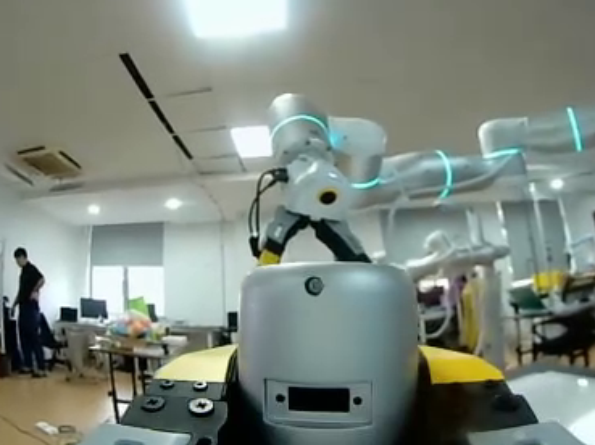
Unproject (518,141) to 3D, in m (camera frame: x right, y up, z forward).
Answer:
(0.499, 0.182, 0.644)

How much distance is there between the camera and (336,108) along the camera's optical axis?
290.4 cm

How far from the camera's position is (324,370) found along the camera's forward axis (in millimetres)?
79

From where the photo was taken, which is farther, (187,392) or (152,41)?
(152,41)

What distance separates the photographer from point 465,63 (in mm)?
2230

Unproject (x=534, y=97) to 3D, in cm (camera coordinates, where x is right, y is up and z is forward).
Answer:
(227.1, 120.1, 255.9)

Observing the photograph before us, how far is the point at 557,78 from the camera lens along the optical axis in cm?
222.4

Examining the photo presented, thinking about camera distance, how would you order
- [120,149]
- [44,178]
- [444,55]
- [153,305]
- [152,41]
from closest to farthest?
[152,41], [444,55], [120,149], [44,178], [153,305]

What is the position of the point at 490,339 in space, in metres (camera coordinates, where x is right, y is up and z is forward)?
(1.267, -0.809, 1.927)

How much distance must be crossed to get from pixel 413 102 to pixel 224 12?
6.060ft

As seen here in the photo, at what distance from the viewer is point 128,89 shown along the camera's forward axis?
2.35 m

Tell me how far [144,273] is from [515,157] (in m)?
5.06

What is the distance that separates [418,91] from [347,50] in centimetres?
82.7

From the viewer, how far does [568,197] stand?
13.454ft

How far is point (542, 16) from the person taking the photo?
1601 millimetres

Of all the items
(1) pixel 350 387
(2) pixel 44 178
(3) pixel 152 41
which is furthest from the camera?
(2) pixel 44 178

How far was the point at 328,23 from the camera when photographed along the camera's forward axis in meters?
1.91

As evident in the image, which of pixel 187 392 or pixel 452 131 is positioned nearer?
pixel 187 392

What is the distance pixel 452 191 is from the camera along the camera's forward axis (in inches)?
26.27

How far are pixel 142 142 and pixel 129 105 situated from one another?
0.68m

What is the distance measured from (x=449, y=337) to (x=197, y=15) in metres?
4.45

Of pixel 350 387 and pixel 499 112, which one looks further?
pixel 499 112

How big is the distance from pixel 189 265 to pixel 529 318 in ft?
14.07
